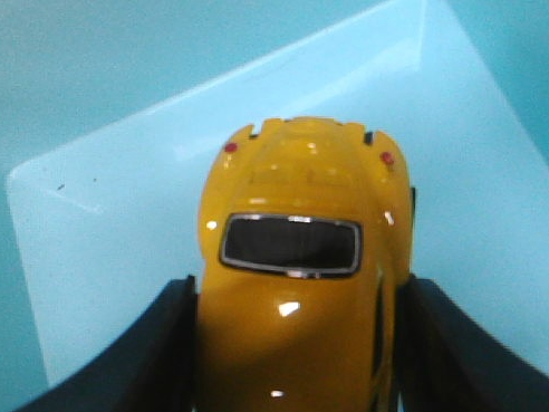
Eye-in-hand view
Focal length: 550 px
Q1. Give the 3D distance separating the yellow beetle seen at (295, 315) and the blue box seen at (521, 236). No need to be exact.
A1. Approximately 0.14 meters.

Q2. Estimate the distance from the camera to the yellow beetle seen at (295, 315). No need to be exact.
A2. Approximately 0.10 meters.

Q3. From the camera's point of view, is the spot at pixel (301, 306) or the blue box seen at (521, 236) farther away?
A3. The blue box seen at (521, 236).

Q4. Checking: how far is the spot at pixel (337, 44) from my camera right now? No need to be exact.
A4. Approximately 0.24 meters.

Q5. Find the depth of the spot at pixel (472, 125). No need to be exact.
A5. Approximately 0.22 meters.

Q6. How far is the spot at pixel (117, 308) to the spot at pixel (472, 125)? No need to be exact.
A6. Approximately 0.17 meters.

